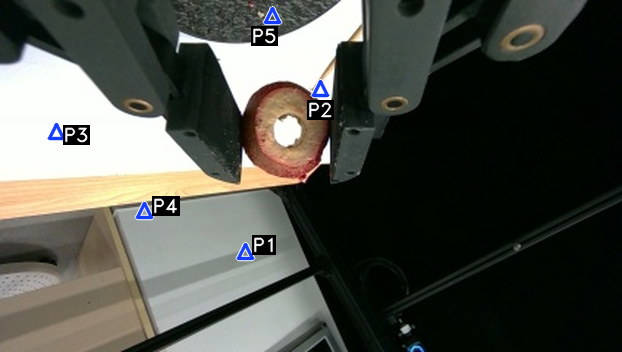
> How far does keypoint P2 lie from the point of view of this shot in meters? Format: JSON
{"value_m": 0.40}
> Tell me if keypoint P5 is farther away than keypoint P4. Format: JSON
{"value": false}
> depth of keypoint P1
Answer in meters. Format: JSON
{"value_m": 1.62}
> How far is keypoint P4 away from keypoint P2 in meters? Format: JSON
{"value_m": 1.30}
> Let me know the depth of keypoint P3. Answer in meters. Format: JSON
{"value_m": 0.25}
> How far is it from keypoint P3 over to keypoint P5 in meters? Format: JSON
{"value_m": 0.19}
